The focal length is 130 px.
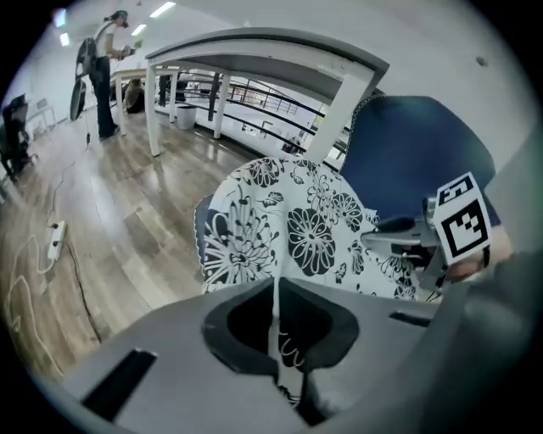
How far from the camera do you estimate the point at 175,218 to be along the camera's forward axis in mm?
564

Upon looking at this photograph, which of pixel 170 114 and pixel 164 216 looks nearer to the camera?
pixel 164 216

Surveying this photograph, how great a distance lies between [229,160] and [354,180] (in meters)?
1.036

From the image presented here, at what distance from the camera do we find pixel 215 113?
1279 millimetres

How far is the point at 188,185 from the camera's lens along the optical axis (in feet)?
2.394

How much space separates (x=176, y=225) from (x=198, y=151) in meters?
0.816

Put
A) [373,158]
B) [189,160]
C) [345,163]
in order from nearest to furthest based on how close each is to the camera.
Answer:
[373,158] < [345,163] < [189,160]

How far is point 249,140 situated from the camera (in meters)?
1.274

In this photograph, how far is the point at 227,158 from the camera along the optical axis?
3.510 feet

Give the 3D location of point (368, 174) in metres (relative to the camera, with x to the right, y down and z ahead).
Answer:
(0.258, -0.112, 0.289)

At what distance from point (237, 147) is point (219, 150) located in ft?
0.762

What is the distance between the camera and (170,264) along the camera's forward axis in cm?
43.1

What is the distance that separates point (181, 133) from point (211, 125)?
1.269 feet

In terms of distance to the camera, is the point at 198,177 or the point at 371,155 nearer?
the point at 371,155

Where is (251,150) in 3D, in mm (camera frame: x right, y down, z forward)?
(-218, -687, 1252)

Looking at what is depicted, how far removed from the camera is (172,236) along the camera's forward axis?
1.657 ft

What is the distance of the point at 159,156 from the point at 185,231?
2.650 ft

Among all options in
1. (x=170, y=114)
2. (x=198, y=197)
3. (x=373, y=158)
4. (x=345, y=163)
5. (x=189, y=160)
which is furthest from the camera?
(x=170, y=114)

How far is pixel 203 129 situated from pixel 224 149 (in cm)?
62.9

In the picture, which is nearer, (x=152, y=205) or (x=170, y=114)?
(x=152, y=205)

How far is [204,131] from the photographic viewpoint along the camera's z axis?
51.59 inches

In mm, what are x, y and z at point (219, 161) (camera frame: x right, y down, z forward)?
(-451, -464, 1001)

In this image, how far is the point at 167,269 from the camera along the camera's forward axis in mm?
416
